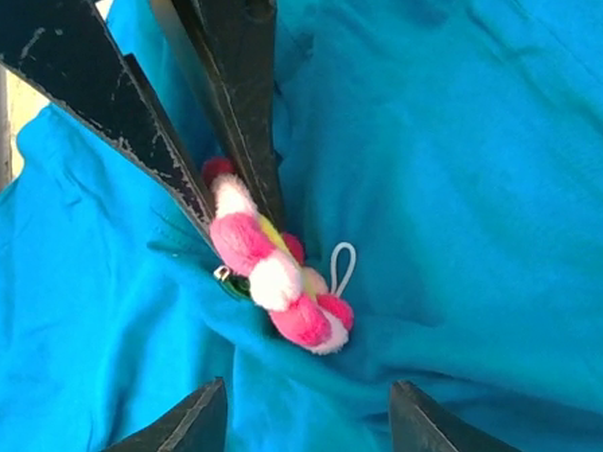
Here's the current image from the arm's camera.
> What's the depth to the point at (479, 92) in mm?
~178 mm
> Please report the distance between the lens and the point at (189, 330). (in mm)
~225 mm
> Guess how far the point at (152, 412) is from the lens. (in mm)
~229 mm
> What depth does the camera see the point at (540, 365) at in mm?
~154 mm
